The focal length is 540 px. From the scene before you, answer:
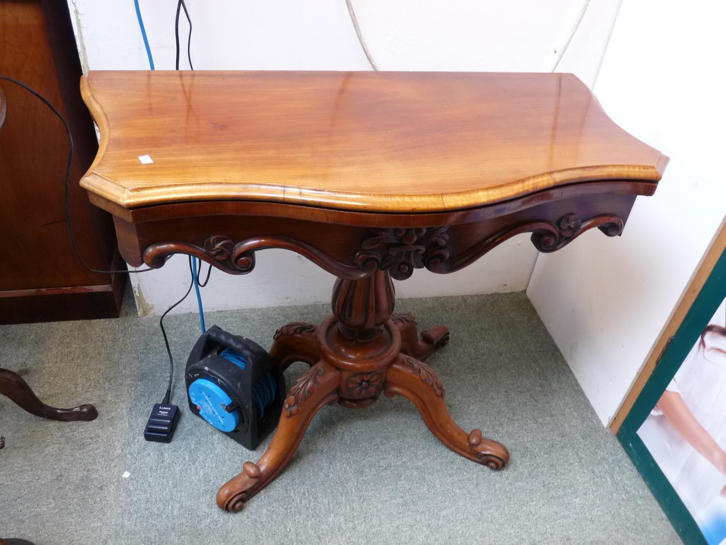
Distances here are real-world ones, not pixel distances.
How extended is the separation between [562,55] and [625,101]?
17 centimetres

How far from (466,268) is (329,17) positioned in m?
0.75

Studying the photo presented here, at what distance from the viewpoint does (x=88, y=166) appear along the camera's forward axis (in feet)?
4.08

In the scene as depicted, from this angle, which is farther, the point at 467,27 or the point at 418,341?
the point at 418,341

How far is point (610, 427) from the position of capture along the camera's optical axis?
1.22 metres

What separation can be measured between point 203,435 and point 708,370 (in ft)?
3.23

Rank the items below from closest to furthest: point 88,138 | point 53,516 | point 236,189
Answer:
point 236,189 < point 53,516 < point 88,138

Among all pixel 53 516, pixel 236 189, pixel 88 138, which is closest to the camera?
pixel 236 189

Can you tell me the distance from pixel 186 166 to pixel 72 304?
0.94 metres

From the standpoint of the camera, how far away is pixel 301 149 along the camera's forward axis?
0.69 meters

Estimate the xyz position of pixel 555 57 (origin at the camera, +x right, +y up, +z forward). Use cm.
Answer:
(42, 47, 118)

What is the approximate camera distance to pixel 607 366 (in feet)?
4.01

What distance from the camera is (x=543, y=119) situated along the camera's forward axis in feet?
2.72

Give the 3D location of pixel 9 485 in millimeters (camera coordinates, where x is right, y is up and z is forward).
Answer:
(-678, -409, 1036)

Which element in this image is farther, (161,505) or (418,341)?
(418,341)

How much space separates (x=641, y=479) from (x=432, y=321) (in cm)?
60

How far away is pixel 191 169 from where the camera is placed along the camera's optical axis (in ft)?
2.06

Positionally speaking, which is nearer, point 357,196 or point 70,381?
point 357,196

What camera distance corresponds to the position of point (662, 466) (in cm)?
108

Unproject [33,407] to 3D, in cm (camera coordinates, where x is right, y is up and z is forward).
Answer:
(-67, -28, 111)

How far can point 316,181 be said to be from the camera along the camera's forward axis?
628 mm

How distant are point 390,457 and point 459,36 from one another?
895mm

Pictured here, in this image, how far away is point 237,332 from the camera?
4.58 ft
